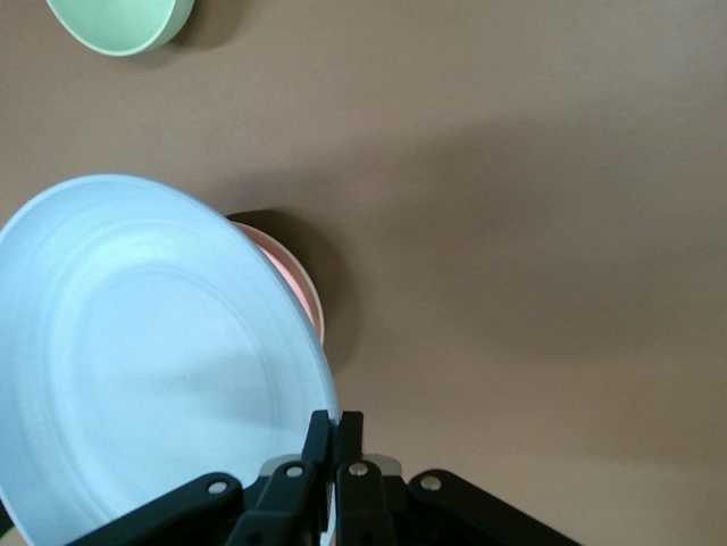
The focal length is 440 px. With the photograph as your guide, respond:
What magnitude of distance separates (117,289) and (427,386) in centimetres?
32.9

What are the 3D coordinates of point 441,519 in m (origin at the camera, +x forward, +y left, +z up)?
(0.099, -0.017, -0.056)

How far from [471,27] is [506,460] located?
402 mm

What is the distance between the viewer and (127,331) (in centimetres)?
20.5

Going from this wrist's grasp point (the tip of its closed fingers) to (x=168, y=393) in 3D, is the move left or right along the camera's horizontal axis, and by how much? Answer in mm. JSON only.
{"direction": "left", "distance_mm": 82}

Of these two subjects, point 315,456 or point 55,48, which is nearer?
point 315,456

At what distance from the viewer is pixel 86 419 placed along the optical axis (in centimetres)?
22.1

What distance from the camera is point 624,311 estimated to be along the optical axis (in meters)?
0.372

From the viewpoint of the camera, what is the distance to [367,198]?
40.3 cm

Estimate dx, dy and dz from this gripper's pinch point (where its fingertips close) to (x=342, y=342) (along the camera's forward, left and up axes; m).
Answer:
(0.300, 0.014, -0.012)

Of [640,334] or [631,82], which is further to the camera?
[640,334]

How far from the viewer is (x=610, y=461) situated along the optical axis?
0.426m

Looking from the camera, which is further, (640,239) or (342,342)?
(342,342)

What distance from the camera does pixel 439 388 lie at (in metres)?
0.451

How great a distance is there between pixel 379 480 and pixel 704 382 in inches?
15.37

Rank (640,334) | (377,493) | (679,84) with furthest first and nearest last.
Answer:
(640,334) → (679,84) → (377,493)

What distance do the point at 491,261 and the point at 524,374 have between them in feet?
0.389

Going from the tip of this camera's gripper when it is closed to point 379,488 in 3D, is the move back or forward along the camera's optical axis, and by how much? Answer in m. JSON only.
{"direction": "back", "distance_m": 0.055}

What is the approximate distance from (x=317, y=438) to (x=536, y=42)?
32.1cm

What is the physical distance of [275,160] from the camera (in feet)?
1.361

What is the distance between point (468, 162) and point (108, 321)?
0.939 ft

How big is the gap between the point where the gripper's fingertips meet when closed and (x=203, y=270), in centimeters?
8.5

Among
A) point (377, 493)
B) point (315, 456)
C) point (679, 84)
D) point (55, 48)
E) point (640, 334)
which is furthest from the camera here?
point (55, 48)

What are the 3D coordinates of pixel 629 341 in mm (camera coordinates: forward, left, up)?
(380, -230, -58)

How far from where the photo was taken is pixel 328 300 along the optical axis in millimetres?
444

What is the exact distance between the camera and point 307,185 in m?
0.414

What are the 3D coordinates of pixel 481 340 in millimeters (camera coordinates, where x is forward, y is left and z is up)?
(420, -110, -63)
